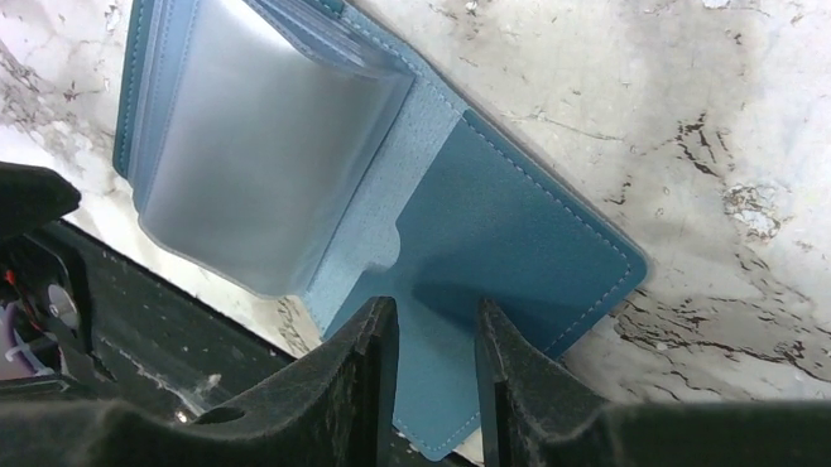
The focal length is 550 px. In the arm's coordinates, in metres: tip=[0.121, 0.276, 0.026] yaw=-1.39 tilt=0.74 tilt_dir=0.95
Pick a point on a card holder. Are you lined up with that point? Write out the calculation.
Card holder: pixel (334, 183)
Spot straight below the gripper: (450, 298)
Error right in the image ~ -0.031 m
Error up in the image ~ 0.032 m
Image right, in the arm's axes = (cos(yaw), sin(yaw)) = (cos(-1.39), sin(-1.39)) = (0.180, -0.984)
Image up, in the arm's axes = (-sin(yaw), cos(yaw)) = (0.984, 0.180)
Move = error right * image right + error up * image up = -0.031 * (0.180, -0.984) + 0.032 * (0.984, 0.180) = (0.026, 0.036) m
Goal = tip + move = (0.121, 0.276) + (0.026, 0.036) = (0.147, 0.312) m
Distance to move = sqrt(0.026**2 + 0.036**2) = 0.044 m
Lined up (within 0.02 m)? 0.044 >= 0.02, so no
